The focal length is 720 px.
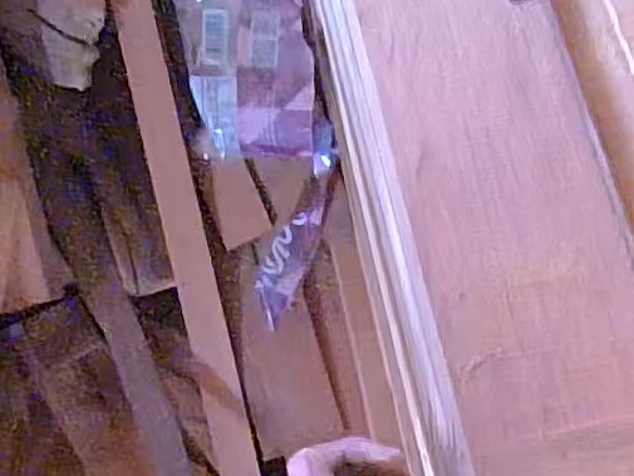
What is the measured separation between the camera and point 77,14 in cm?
61.2

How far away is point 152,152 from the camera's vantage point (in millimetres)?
616

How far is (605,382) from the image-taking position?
352 mm

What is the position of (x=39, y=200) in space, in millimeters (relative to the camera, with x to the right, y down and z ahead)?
(-230, -31, 599)

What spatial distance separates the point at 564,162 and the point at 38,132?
424 millimetres

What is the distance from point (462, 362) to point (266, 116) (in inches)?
12.00

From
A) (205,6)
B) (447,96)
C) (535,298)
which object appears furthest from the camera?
(205,6)

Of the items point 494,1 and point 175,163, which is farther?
point 175,163

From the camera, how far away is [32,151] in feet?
1.96

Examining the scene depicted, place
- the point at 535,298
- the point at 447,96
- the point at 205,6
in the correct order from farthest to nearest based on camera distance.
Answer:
1. the point at 205,6
2. the point at 447,96
3. the point at 535,298

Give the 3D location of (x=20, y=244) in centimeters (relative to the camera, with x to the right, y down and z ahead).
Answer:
(-24.0, 0.5, 58.5)

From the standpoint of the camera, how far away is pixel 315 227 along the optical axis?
0.60 meters

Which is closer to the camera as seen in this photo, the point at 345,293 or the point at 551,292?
the point at 551,292

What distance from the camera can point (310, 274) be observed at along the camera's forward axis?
0.62 m

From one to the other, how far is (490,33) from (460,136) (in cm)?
7.0

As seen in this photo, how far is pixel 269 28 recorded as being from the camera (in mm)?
580

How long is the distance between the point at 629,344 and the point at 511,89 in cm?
15.2

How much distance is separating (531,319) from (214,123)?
0.33m

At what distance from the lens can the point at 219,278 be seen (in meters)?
0.61

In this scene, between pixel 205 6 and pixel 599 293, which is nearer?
pixel 599 293

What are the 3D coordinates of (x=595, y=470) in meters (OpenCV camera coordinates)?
(0.131, 0.109, 0.336)

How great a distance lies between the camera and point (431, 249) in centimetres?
37.2

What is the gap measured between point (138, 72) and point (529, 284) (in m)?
0.41
